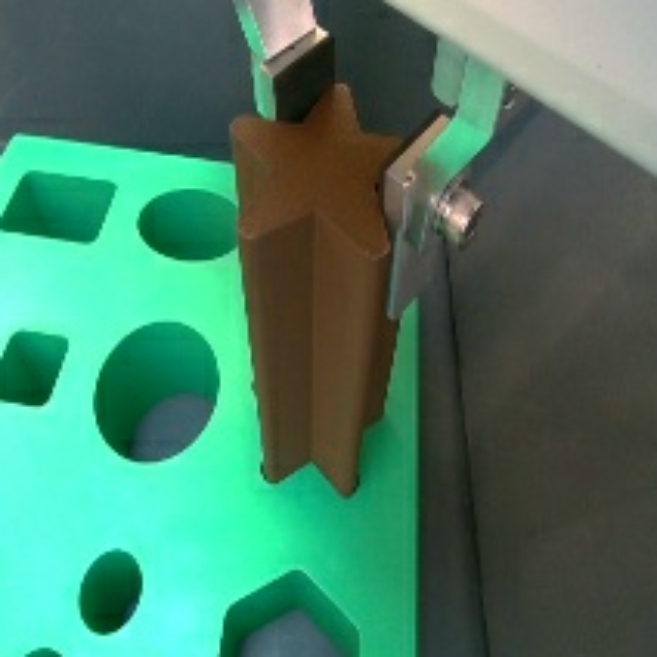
The distance from the camera to the surface at (x=277, y=60) comes out to 13.2 centimetres.
The distance from the camera to the surface at (x=618, y=82) comes out to 6.6 centimetres.
The distance from the camera to the surface at (x=60, y=314) comes out to 22.0 centimetres.
The distance from the camera to the surface at (x=571, y=401) comes out to 22.3 centimetres.
The distance from the camera to the surface at (x=20, y=252) comes out to 23.4 centimetres.
The distance from the camera to the surface at (x=323, y=171) comes out to 12.7 centimetres.
In camera coordinates, the surface at (x=577, y=295) has a depth of 24.0 centimetres.
